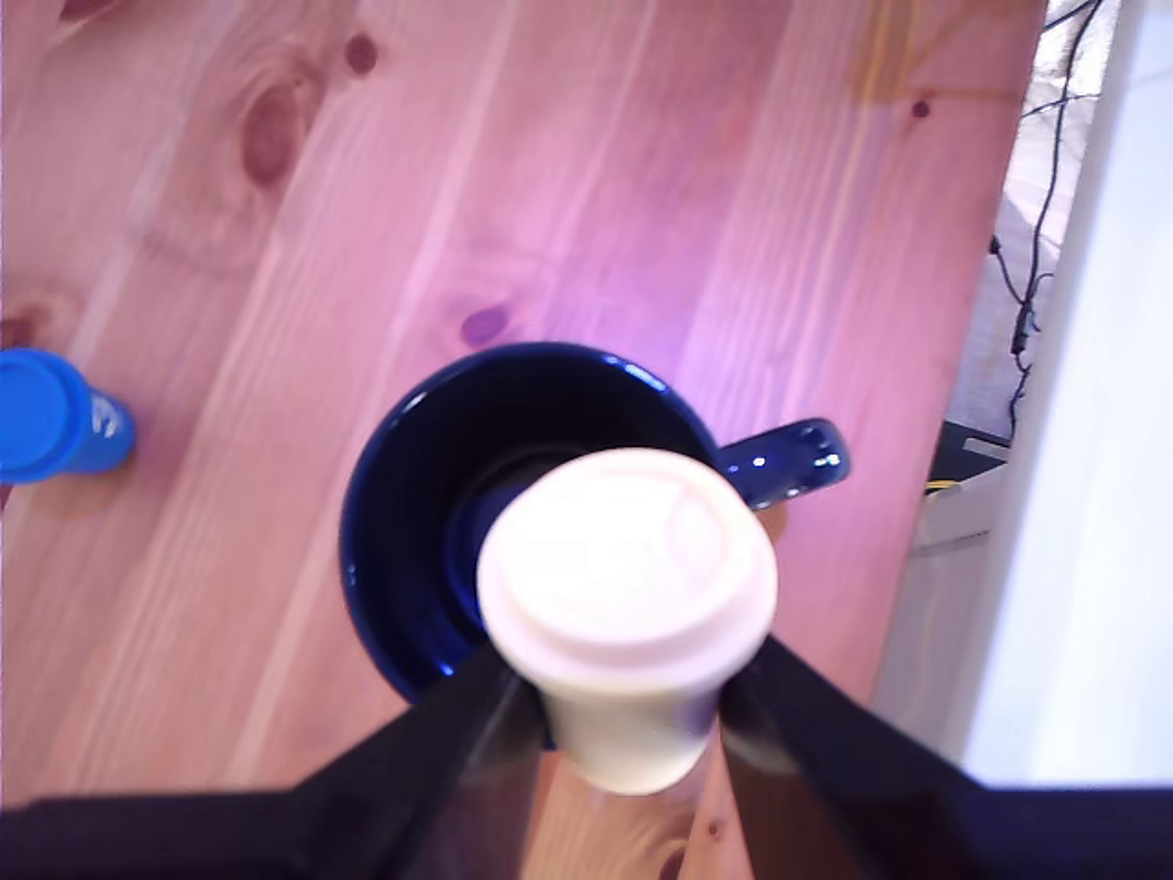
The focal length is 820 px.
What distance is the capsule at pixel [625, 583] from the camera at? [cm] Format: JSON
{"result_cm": 9.6}

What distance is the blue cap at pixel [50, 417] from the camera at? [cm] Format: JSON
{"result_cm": 22.1}

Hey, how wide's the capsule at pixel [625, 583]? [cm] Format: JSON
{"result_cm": 3.3}

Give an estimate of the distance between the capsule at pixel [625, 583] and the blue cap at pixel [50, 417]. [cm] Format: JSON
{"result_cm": 19.5}

